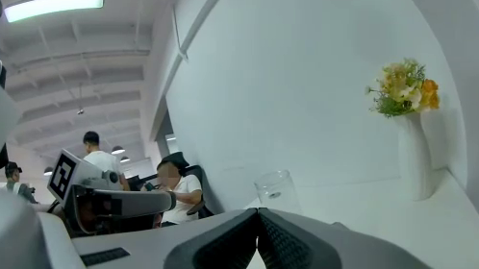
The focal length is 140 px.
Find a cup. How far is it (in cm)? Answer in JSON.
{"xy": [275, 185], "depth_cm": 24.4}
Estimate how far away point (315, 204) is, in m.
0.478
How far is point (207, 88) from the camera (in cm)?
110.1
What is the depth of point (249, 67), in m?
0.764
